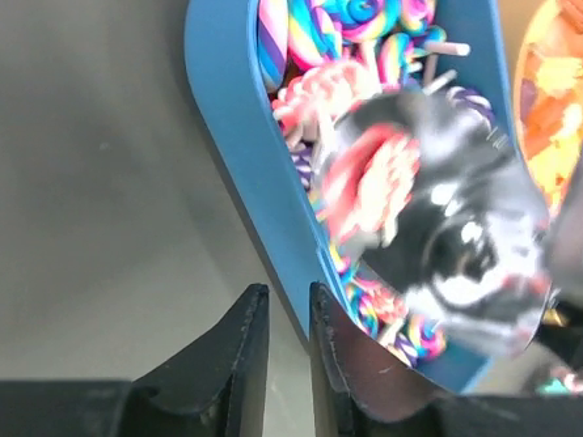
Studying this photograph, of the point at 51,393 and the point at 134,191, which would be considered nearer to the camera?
the point at 51,393

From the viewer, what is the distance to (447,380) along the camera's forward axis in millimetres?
219

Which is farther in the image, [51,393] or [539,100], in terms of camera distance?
[539,100]

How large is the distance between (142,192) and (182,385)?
89mm

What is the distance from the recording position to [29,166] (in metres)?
0.134

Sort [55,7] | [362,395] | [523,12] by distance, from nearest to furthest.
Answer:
[362,395]
[55,7]
[523,12]

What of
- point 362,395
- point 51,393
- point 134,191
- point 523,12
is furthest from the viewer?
point 523,12

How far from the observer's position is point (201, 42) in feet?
0.439

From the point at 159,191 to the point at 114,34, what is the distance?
4.6cm

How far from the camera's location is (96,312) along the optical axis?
0.500 feet

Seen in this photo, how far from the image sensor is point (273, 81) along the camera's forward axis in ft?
0.447

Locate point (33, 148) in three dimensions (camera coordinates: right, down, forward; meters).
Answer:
(-0.068, -0.018, 0.134)

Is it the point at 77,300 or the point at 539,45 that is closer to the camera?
the point at 77,300

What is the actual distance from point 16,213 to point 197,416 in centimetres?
11.2

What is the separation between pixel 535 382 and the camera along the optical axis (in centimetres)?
35.7

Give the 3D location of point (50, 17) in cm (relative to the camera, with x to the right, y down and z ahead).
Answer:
(-6.2, -5.2, 13.1)

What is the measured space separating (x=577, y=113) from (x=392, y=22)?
6.62 inches

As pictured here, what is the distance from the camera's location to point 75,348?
15.0 centimetres

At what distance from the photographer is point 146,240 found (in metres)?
0.158

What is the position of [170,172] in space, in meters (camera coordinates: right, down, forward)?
(-0.038, -0.014, 0.159)

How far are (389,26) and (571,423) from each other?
0.141 metres

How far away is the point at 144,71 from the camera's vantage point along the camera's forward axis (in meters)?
0.148

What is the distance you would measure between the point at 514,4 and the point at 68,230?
0.190 metres
